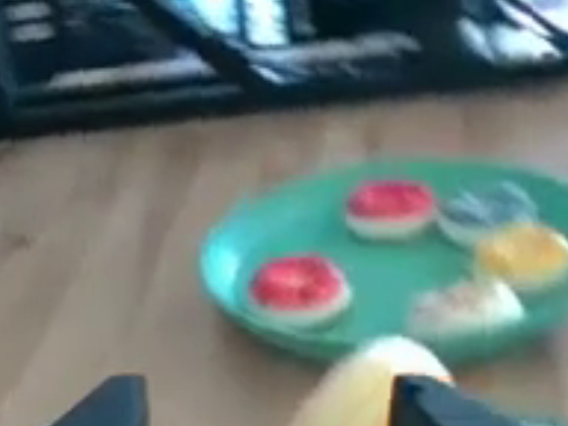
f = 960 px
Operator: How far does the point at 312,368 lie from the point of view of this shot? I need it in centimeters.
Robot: 42.9
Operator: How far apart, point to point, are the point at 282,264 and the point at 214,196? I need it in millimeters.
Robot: 157
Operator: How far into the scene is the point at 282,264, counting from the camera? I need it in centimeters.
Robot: 47.8
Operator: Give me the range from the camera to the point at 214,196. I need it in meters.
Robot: 0.624
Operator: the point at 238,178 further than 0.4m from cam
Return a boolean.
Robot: true
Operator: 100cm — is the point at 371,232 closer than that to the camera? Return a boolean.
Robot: true
